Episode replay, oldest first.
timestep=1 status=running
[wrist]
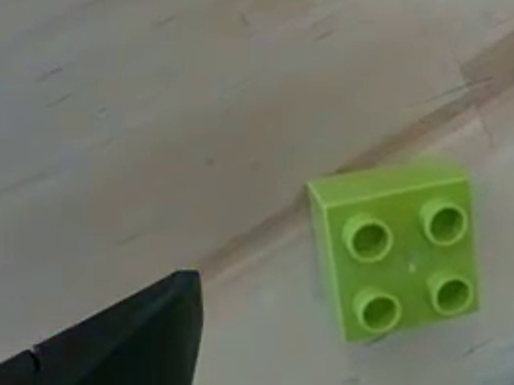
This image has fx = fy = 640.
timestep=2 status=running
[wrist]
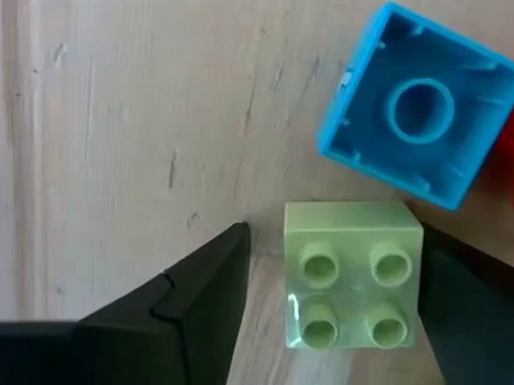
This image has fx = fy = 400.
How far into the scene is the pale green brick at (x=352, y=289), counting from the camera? 8.8 centimetres
